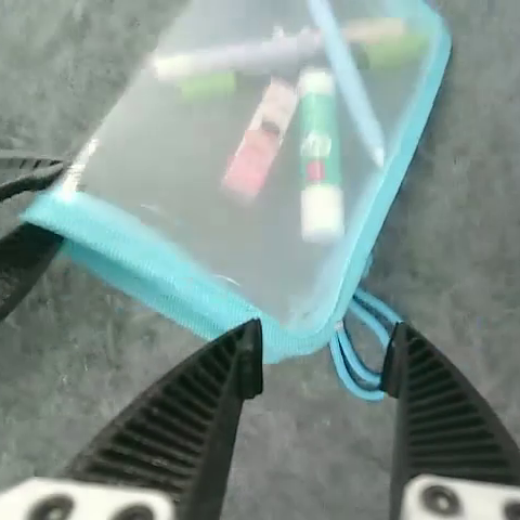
Query: With the gripper camera fixed, should the thin blue pen at pixel 343,65 be shifted right or left to centre it horizontally? Return JSON.
Result: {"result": "left"}
Query: In this photo, which way must the thin blue pen at pixel 343,65 travel vertically to reach the green-ended marker at pixel 320,152: up or down? Return JSON.
Result: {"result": "down"}
Query: Considering the gripper fingers open to 4 centimeters, is the green-ended marker at pixel 320,152 narrow enough to fit between them? Return JSON.
Result: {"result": true}
